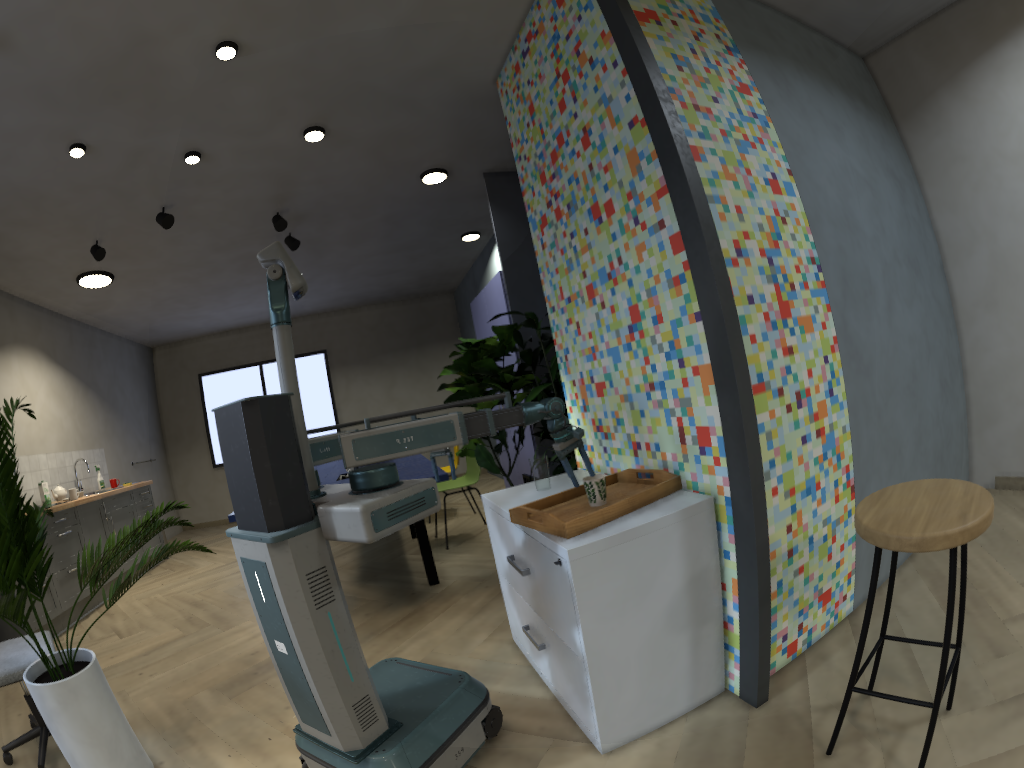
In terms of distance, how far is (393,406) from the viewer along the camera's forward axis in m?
6.629

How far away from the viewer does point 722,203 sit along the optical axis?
1.234 metres

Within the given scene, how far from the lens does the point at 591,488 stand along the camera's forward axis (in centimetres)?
136.8

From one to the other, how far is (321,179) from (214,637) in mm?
3052

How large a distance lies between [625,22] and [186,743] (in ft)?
9.871

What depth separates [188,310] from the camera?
14.938 feet

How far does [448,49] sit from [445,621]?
9.499ft

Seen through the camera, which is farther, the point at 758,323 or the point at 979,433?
the point at 979,433

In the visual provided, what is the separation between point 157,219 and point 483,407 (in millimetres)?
2552

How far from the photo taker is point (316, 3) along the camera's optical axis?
1.306 m

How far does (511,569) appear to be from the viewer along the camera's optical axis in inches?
65.62

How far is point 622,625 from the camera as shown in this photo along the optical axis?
110.5 centimetres

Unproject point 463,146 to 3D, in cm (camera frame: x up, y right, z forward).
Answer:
(159.2, -32.5, 282.1)

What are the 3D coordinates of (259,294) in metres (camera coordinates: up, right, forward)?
(1.046, -2.951, 4.805)

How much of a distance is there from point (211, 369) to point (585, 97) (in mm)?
6485

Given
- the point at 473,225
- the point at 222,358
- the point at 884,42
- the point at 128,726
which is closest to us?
the point at 128,726

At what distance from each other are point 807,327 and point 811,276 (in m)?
0.197

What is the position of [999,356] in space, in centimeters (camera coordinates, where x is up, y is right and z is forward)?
(15.4, 273.6, 156.3)

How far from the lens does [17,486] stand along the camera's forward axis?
82.5cm

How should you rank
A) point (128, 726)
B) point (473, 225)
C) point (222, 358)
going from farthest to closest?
point (222, 358)
point (473, 225)
point (128, 726)

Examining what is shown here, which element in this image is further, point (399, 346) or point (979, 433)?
point (399, 346)

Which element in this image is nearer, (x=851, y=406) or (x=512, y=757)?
(x=512, y=757)

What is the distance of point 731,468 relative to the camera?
1.139 metres
